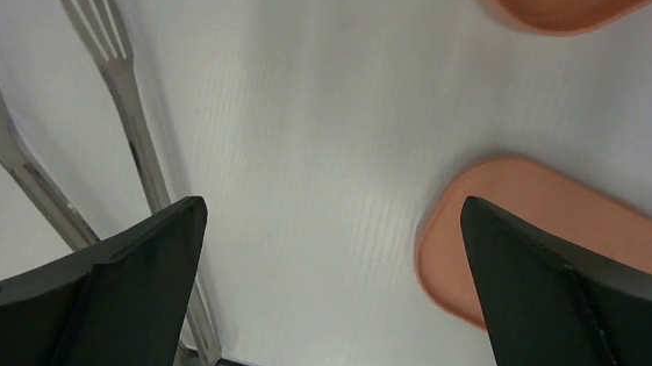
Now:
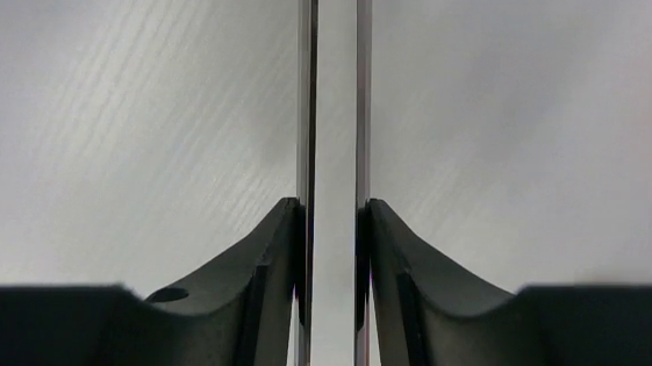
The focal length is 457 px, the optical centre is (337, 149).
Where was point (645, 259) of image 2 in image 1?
[521, 115]
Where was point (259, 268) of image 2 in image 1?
on the gripper
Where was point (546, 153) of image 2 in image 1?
[378, 54]
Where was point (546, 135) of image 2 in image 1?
[370, 39]
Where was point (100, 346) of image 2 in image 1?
on the gripper
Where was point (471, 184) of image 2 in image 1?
[328, 101]
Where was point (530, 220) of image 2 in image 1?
[392, 114]
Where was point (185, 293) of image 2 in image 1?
on the gripper
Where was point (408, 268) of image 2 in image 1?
on the gripper
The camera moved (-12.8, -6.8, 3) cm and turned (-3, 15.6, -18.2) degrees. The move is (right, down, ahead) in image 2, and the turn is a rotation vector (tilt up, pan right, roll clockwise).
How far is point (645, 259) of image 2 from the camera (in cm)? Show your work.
Match in image 1: (521, 115)
Lens distortion: small
Without the rotation = (521, 115) rotated by (3, -15.6, 18.2) degrees = (395, 131)
Disparity in x = 395 − 645 = -250 px
Pixels from centre = 395 − 337 = 58 px
Depth = (focal length × move right − pixels from centre × move ahead) / disparity = (457 × (-12.8) − 58 × 3) / (-250) = (-5849.6 − 174) / (-250) = -6023.6 / (-250) = 24.1 cm
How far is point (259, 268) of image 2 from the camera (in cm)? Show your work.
Match in image 1: it moves with the camera, so can't triangulate
Estimated depth ≈ 8.8 cm
